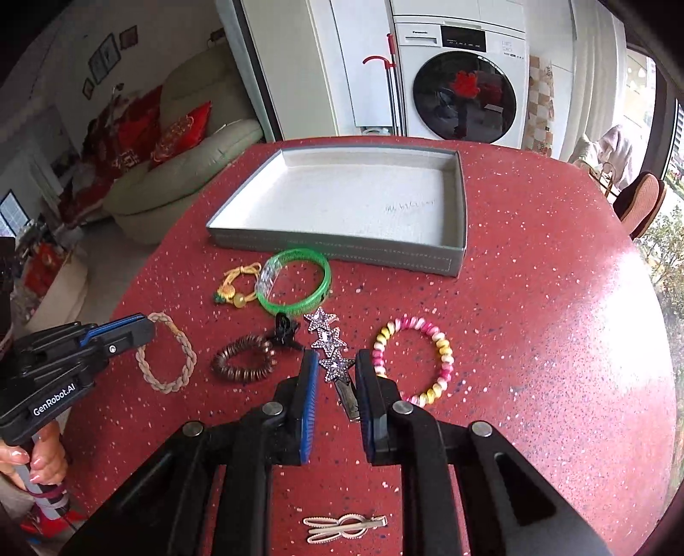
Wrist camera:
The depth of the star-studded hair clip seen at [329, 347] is 132 mm.
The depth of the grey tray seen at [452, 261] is 212 mm.
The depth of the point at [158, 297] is 294 mm.
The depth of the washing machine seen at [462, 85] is 790 mm.
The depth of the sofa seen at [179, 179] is 889 mm.
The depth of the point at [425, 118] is 997 mm.
